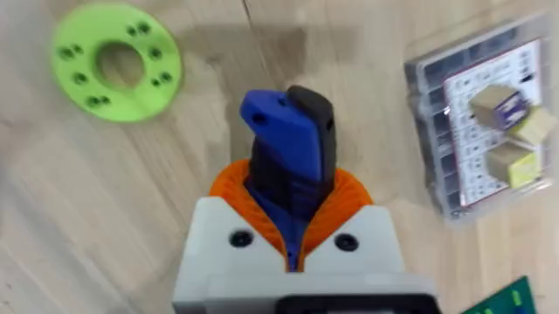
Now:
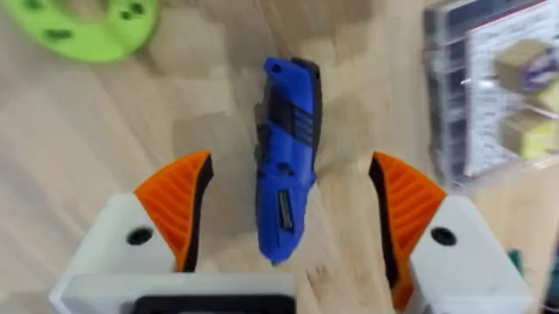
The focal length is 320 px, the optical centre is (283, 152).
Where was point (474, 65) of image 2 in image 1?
[455, 107]
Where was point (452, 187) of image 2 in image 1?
[450, 217]
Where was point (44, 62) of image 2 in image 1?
[82, 124]
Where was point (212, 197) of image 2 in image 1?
hidden
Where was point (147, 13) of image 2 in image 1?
[173, 81]
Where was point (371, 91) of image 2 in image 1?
[366, 133]
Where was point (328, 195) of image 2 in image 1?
hidden
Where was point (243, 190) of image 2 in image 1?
hidden
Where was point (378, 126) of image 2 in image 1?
[376, 163]
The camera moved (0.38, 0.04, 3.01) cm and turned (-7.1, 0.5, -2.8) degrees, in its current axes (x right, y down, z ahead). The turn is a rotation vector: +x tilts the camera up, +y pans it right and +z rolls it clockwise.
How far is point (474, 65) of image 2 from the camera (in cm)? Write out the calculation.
In image 1: (455, 107)
Lens distortion: small
With the camera's turn undone = (455, 107) rotated by (7.1, -0.5, 2.8) degrees = (458, 75)
Disparity in x = 458 - 474 = -16 px
Pixels from centre = 458 - 283 = 175 px
Depth = (focal length * move right - pixels from centre * move ahead) / disparity = (320 * 0.38 - 175 * 3.01) / (-16) = (121.6 - 526.75) / (-16) = -405.15 / (-16) = 25.3 cm
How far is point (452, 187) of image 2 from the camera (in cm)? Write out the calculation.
In image 1: (450, 217)
Lens distortion: small
With the camera's turn undone = (450, 217) rotated by (7.1, -0.5, 2.8) degrees = (441, 184)
Disparity in x = 441 - 452 = -11 px
Pixels from centre = 441 - 283 = 158 px
Depth = (focal length * move right - pixels from centre * move ahead) / disparity = (320 * 0.38 - 158 * 3.01) / (-11) = (121.6 - 475.58) / (-11) = -353.98 / (-11) = 32.2 cm
